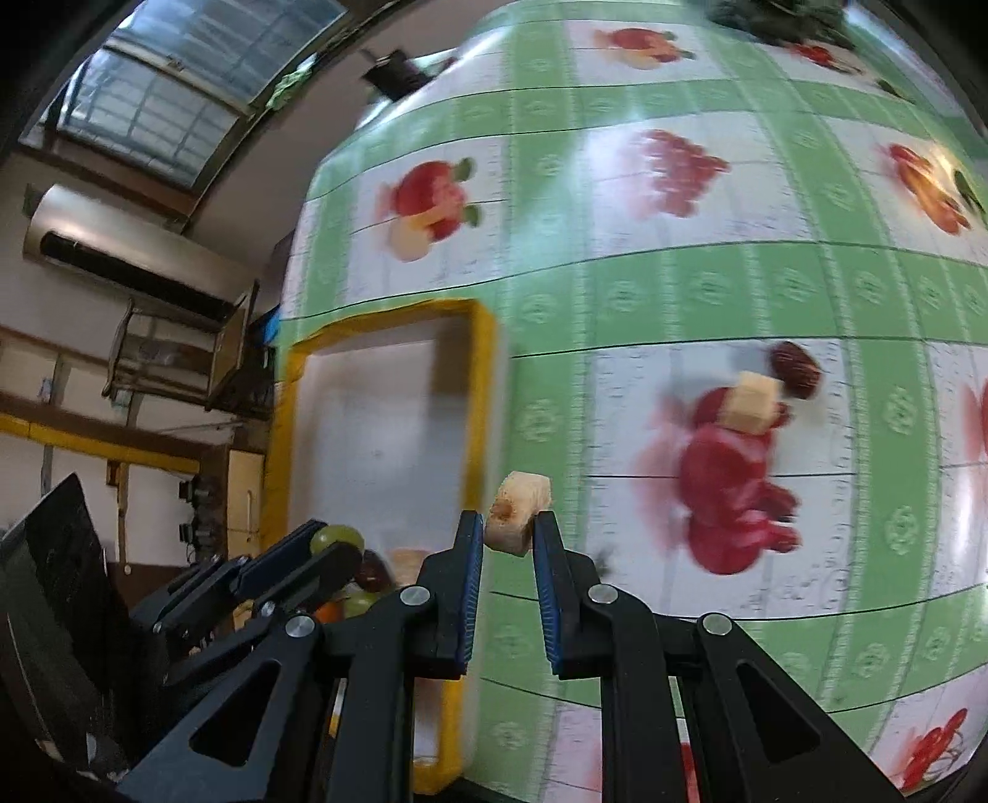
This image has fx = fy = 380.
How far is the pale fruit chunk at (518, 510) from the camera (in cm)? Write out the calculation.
True span ~ 2.8 cm
Endpoints: (502, 551), (534, 474)
Apparent span = sqrt((534 - 502)**2 + (551 - 474)**2) = 83 px
Depth = focal length * true span / apparent span = 380 * 2.8 / 83 = 12.8 cm
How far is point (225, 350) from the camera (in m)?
1.227
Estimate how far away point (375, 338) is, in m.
0.248
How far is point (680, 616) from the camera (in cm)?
15.1
